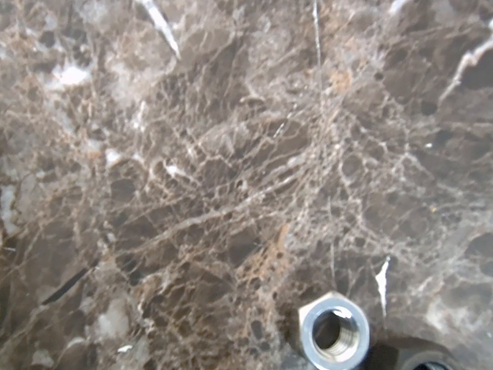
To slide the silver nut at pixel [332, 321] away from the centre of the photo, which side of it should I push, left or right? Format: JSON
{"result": "left"}

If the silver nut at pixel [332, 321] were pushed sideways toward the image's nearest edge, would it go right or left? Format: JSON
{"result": "right"}

